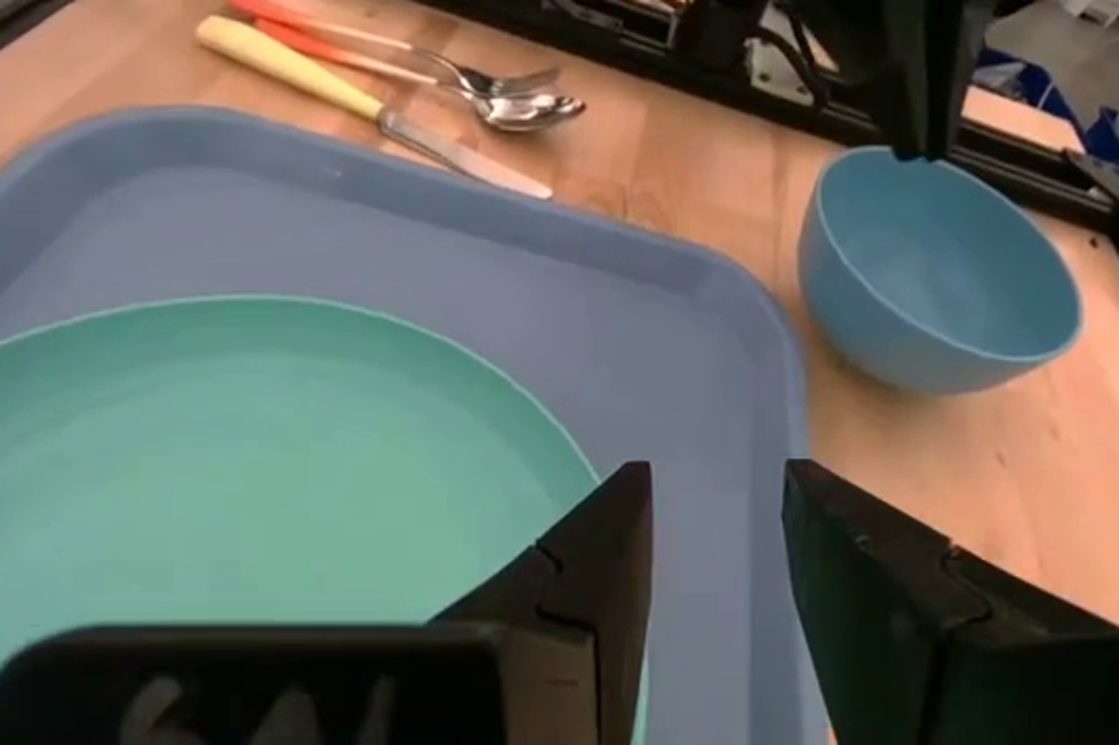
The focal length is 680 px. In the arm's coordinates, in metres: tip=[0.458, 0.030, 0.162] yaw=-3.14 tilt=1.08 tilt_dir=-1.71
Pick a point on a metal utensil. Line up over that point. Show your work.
Metal utensil: at (232, 38)
Spot straight below the gripper: (556, 718)
Offset right in the picture ≈ -0.218 m
Offset up in the picture ≈ 0.324 m
Picture right, in the arm's axes = (cos(yaw), sin(yaw)) = (cos(-3.14), sin(-3.14)) = (-1.000, -0.002)
Picture up, in the arm's axes = (-sin(yaw), cos(yaw)) = (0.002, -1.000)
Move = offset right · picture right + offset up · picture up = -0.218 · (-1.000, -0.002) + 0.324 · (0.002, -1.000) = (0.219, -0.324) m
New position = tip + move = (0.458, 0.030) + (0.219, -0.324) = (0.677, -0.294) m
Distance to move = √(0.219² + (-0.324)²) = 0.391 m
Lined up before the move (within 0.02 m)? 0.391 ≥ 0.02, so no
